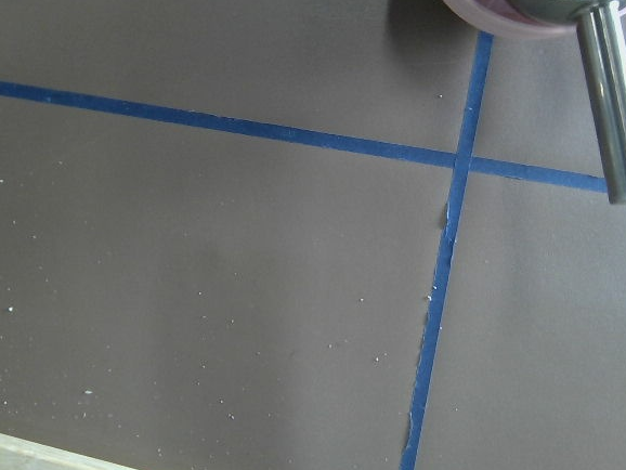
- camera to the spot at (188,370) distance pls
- 353 mm
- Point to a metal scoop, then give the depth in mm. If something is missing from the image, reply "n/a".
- (614,98), 233 mm
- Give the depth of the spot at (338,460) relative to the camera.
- 353 mm
